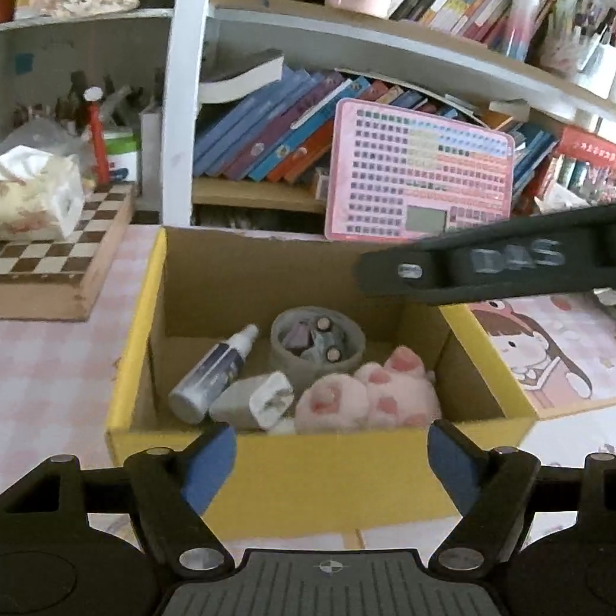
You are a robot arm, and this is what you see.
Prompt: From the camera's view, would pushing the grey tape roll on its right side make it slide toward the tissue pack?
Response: yes

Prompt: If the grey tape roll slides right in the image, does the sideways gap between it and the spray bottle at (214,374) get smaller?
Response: no

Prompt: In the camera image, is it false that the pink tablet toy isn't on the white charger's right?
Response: yes

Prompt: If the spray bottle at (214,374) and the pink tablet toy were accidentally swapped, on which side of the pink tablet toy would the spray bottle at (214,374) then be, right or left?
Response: right

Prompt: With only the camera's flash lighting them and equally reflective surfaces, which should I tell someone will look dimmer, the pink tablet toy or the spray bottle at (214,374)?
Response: the pink tablet toy

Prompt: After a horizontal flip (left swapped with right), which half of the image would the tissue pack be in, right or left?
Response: right

